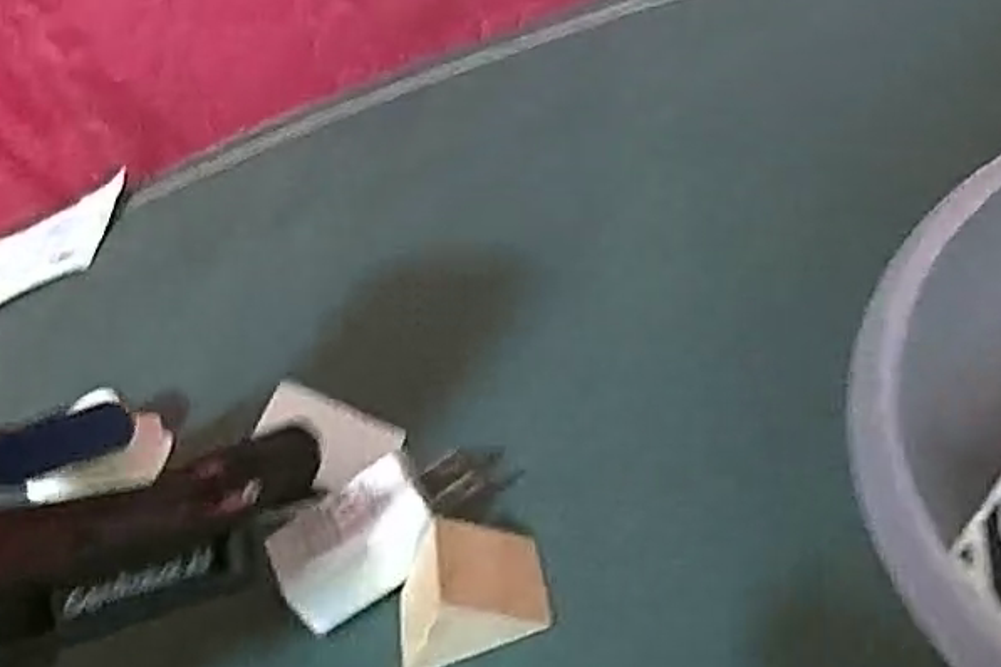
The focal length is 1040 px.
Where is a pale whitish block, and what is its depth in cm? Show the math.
Location: (346, 547)
Edge pixels: (282, 592), (423, 501)
Size in pixels = sqrt((423 - 282)**2 + (592 - 501)**2) = 168 px
Real size ~ 4.3 cm
Depth = focal length * real size / size in pixels = 1040 * 4.3 / 168 = 26.6 cm
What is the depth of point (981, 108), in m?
0.333
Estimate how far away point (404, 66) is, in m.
0.592
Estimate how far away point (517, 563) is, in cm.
25.1
